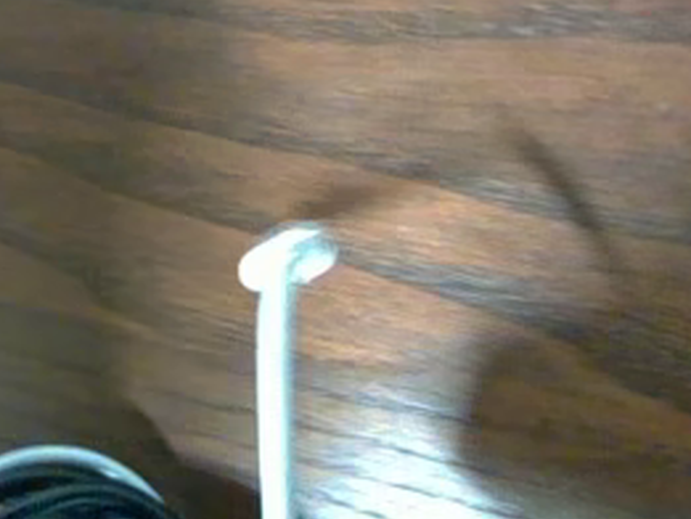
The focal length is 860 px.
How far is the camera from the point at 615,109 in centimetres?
11.8

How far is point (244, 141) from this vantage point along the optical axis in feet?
0.46

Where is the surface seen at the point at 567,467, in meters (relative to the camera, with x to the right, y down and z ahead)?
(0.030, 0.028, 0.117)

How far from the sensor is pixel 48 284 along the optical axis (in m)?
0.15

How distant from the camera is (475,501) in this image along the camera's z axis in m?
0.12

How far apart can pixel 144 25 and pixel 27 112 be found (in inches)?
1.16

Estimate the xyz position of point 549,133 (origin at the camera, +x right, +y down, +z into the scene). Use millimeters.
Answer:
(27, -17, 121)

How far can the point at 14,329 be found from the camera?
0.515ft

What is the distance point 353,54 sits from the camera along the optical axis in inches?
5.27

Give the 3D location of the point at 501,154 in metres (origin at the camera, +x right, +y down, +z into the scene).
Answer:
(0.021, -0.014, 0.124)

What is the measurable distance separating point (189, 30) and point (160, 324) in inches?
1.97

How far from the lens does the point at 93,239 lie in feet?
0.49

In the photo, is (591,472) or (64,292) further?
(64,292)

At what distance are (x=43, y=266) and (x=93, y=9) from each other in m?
0.05

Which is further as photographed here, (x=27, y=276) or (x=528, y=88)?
(x=27, y=276)

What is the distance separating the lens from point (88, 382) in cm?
14.9

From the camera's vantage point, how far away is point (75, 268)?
0.15m

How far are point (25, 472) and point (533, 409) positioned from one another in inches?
3.49
